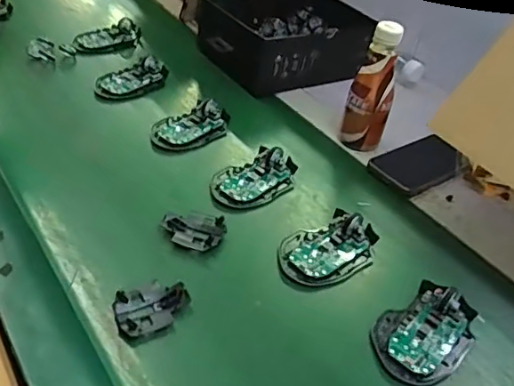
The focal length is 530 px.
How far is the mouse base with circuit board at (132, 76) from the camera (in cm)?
78.0
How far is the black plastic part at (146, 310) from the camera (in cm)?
47.4
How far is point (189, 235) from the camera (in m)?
0.55
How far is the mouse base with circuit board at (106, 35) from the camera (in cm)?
87.5
